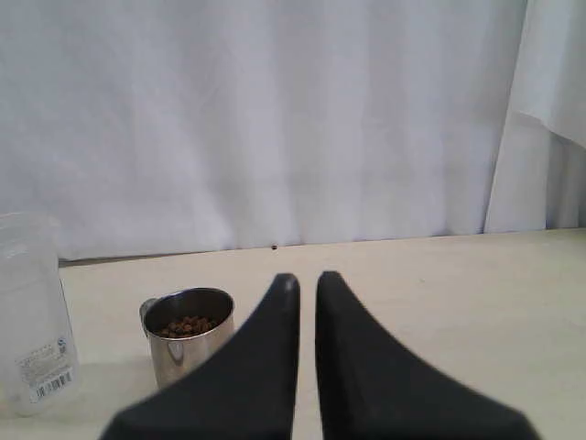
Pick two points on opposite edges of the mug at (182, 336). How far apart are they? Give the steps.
Real size ≈ 7.4 cm
Opposite edges: (149, 345), (234, 323)
Size in the image = √((234 − 149)² + (345 − 323)²) = 88 px
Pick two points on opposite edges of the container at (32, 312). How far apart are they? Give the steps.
Real size ≈ 17.8 cm
Opposite edges: (39, 216), (39, 412)
Size in the image = 412 − 216 = 196 px
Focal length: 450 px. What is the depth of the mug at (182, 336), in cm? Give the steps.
Distance from the camera = focal length × real size / size in the image = 450 × 7.4 / 88 = 37.8 cm
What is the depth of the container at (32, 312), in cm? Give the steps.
Distance from the camera = focal length × real size / size in the image = 450 × 17.8 / 196 = 40.9 cm
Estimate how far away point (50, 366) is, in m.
0.411
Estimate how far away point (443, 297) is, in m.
0.569
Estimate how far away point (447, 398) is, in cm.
6.1
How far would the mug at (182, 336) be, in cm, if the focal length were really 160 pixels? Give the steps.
Distance from the camera = focal length × real size / size in the image = 160 × 7.4 / 88 = 13.5 cm
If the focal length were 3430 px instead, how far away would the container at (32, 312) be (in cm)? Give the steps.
Distance from the camera = focal length × real size / size in the image = 3430 × 17.8 / 196 = 311.5 cm
